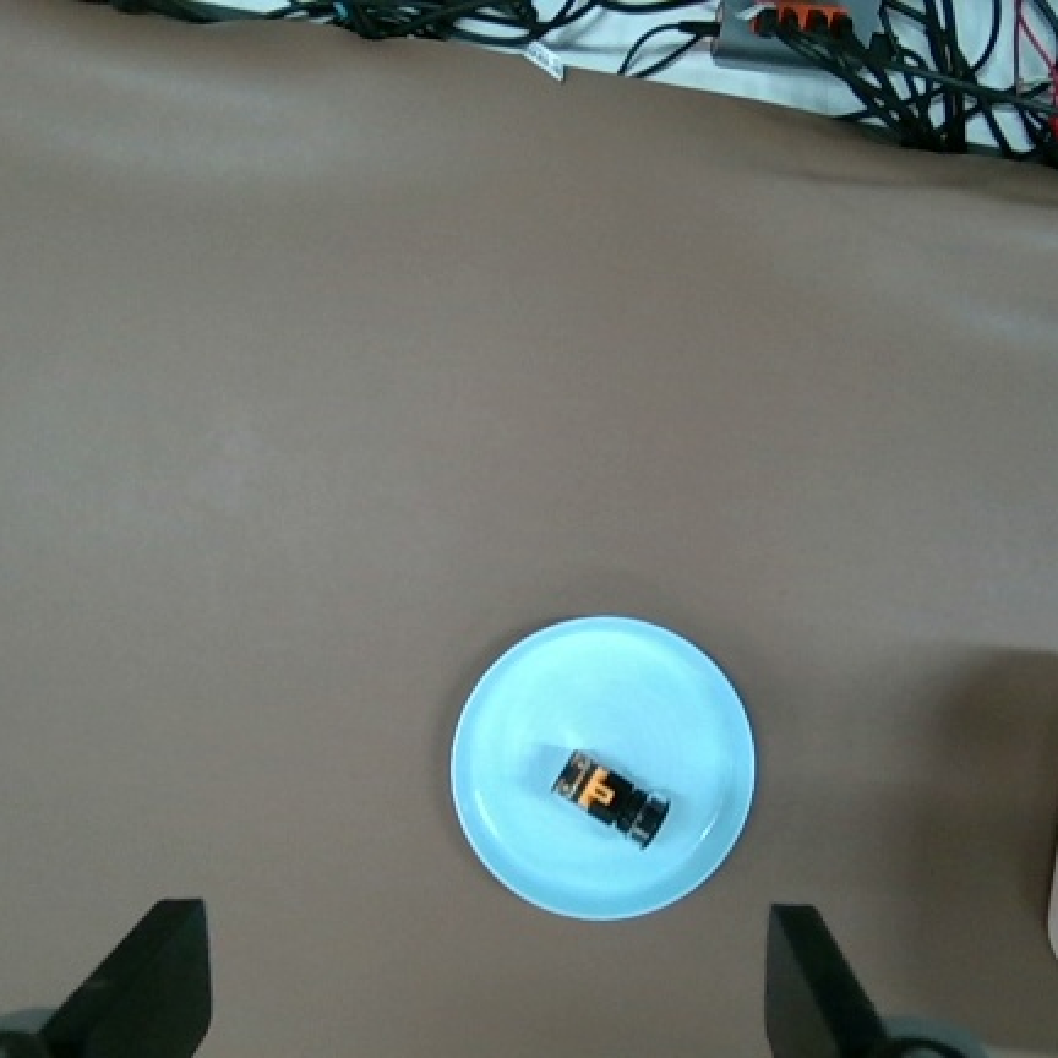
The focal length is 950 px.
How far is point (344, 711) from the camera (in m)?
0.592
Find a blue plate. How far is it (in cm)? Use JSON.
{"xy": [623, 691], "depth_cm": 59.3}
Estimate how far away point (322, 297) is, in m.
0.588
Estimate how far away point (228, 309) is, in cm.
58.6
